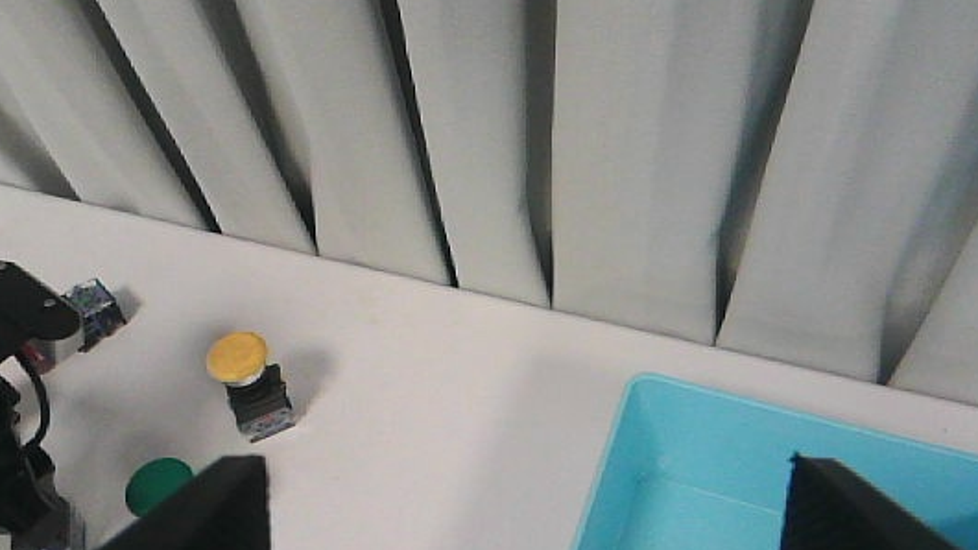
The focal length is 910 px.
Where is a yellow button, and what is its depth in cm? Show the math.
Location: (238, 357)
Endpoints: (207, 358), (266, 358)
Apparent size = 266 − 207 = 59 px
Actual size ≈ 3.8 cm
Depth = focal length × actual size / apparent size = 910 × 3.8 / 59 = 58.6 cm
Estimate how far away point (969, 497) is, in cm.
49.3
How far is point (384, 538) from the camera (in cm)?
58.1
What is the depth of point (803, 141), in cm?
47.2
